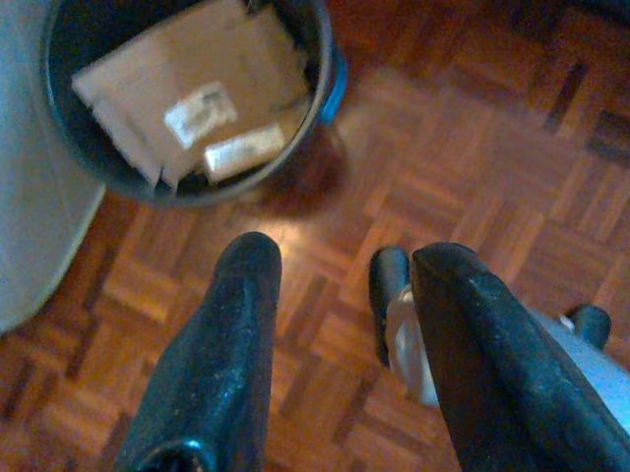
How much greater is the camera distance to the surface at [170, 173] than to the round black bin at [325, 89], in centimeters?

9.1 cm.

The surface at [548, 106] and the surface at [203, 159]: which one is nearer to the camera?

The surface at [203, 159].

What's the length of the vector from the round black bin at [325, 89] to the surface at [339, 173], in centimeters?

26.7 cm.

Estimate the camera's range to the surface at [364, 318]. Measure in centimeters.

67.2 cm.

From the surface at [170, 173], how far is the surface at [203, 159], in centimeters?

4.7 cm.

Roughly how far is the surface at [527, 74] from the surface at [364, 318] in the actual scene, in centimeters?

48.9 cm.

